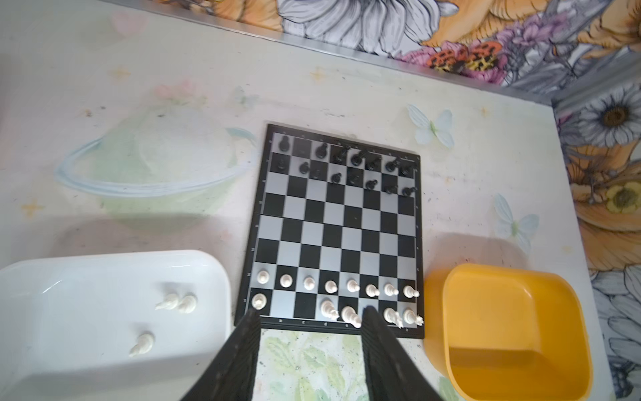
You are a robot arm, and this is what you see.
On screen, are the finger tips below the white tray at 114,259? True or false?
true

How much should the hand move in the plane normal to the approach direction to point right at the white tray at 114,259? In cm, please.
21.6 centimeters left and 8.5 centimeters down

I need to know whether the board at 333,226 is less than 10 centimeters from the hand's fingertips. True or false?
false

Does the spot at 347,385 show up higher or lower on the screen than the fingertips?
lower

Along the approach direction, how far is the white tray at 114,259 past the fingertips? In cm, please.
13.3 centimeters

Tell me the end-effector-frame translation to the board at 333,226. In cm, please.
3.6 centimeters right, 11.5 centimeters down and 23.4 centimeters forward

